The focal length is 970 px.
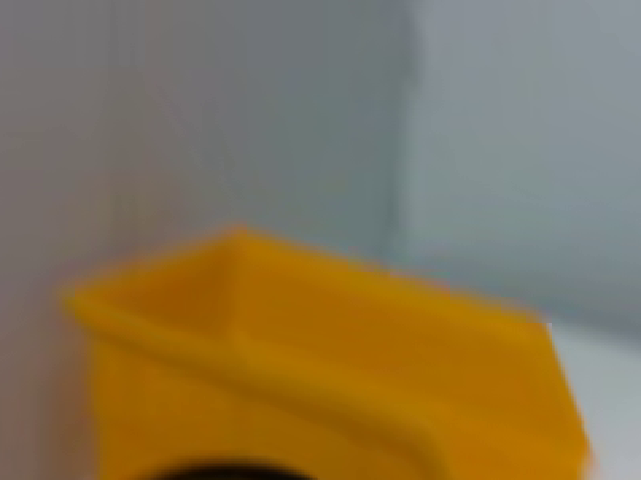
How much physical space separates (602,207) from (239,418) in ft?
1.718

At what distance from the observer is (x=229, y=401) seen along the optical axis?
0.425m

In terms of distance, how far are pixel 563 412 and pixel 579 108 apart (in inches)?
15.63

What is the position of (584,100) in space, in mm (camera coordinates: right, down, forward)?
(227, -120, 835)

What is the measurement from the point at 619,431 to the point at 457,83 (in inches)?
12.95

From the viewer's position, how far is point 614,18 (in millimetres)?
813

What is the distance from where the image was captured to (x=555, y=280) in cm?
87.8

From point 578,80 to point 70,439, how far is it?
0.526 meters

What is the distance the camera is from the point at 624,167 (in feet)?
2.755

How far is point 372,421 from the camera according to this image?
389 millimetres

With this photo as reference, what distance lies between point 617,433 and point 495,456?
23.9cm

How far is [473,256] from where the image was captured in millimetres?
892

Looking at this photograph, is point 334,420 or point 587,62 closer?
point 334,420

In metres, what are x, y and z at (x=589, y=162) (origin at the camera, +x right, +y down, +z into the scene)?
(0.235, -0.068, 0.847)

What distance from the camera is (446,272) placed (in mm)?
902

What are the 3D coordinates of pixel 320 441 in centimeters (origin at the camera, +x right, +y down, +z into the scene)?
(0.0, 8.5, 40.6)

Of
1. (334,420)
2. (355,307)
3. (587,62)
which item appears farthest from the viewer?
(587,62)

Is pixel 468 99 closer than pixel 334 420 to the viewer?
No

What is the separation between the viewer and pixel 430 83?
0.851 metres

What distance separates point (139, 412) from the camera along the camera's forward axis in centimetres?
46.7

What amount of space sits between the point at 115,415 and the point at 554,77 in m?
0.518

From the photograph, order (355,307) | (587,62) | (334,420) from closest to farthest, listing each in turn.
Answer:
(334,420) < (355,307) < (587,62)

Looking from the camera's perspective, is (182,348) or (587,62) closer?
(182,348)
